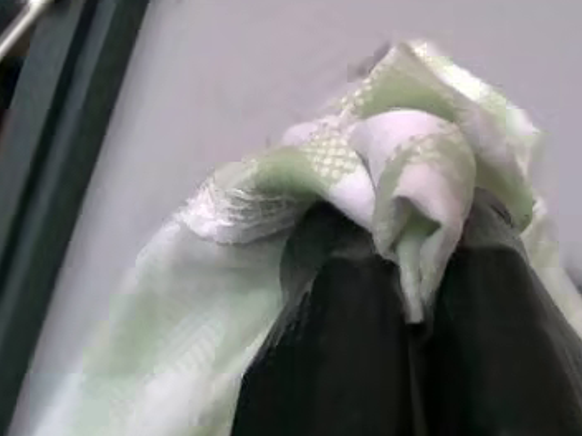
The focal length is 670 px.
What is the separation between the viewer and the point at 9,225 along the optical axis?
720mm

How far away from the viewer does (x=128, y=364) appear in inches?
4.27

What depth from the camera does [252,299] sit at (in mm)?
103

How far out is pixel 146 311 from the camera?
0.107m

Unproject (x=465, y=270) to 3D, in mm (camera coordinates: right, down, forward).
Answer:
(17, 5, 66)

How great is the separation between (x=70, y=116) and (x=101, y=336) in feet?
2.103

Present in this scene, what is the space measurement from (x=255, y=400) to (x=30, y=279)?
723mm

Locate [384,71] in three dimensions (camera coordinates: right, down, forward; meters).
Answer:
(0.013, -0.020, 0.093)

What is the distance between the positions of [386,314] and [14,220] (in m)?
0.718

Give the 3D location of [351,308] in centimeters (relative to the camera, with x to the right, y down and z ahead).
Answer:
(0.6, 0.8, 6.3)

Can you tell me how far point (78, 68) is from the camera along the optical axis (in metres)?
0.712

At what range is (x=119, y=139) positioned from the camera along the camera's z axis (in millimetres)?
746

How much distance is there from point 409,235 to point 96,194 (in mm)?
717

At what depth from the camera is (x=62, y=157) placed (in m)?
0.712

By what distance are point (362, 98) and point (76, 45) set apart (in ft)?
2.225

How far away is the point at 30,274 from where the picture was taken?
73.2 centimetres

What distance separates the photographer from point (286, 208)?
8.9 cm

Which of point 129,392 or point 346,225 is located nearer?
point 346,225
